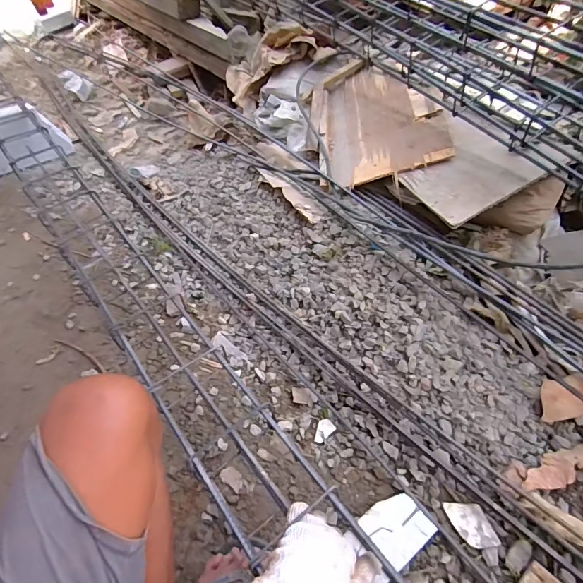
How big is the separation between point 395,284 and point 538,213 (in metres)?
0.323

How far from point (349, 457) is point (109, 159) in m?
1.392

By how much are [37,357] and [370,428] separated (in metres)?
0.823

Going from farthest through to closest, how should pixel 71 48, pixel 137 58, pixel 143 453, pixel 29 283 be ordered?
pixel 71 48, pixel 137 58, pixel 29 283, pixel 143 453

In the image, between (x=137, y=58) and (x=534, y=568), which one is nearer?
(x=534, y=568)

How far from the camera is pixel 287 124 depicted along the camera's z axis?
1094 millimetres

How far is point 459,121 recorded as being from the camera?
89.9 centimetres

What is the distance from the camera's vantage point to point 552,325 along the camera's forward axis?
0.781 meters

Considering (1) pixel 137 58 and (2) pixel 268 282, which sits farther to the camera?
(1) pixel 137 58

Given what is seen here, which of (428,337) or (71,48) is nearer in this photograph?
(428,337)

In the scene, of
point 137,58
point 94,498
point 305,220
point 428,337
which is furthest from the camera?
point 137,58

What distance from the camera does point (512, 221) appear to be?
831mm

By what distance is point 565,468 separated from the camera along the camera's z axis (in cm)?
65.7

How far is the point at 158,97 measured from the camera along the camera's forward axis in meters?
1.749

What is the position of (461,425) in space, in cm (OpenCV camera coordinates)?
(31.8, 25.1, 73.6)

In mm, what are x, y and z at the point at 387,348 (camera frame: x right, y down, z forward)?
(200, 119, 821)

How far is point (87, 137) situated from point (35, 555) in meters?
1.689

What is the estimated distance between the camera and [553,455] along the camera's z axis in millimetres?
675

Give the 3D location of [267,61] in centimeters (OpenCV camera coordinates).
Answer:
(-7.5, -71.0, 121.4)

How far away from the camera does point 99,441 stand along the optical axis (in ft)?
1.360

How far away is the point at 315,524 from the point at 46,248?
46.06 inches

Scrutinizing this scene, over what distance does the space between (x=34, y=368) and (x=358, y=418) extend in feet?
2.565

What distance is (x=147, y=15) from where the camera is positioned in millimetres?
1807
